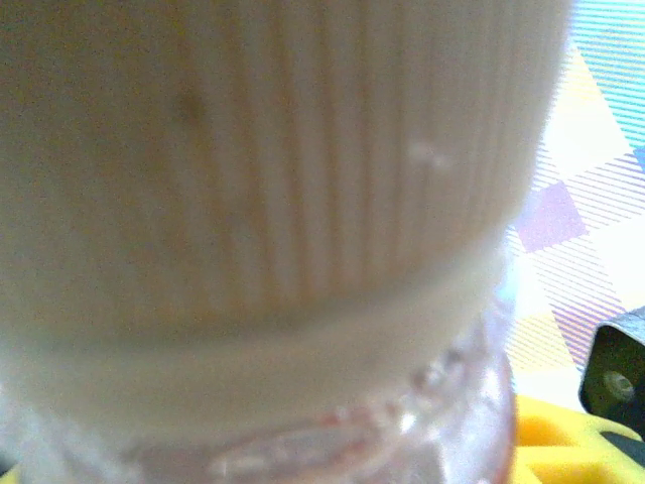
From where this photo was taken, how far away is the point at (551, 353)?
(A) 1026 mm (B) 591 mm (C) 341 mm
B
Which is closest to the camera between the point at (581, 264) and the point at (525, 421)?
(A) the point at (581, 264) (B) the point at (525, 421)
B
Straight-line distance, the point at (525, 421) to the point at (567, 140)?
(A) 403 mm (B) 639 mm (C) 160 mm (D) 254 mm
B
